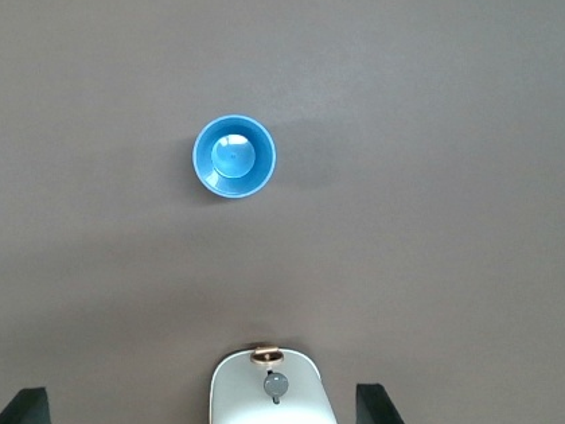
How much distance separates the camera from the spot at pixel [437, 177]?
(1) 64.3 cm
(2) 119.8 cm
1
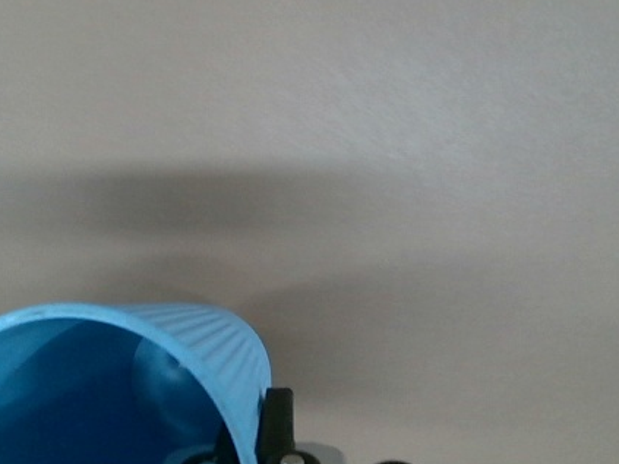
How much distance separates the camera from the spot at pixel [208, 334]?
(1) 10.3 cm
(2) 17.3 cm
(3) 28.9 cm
2
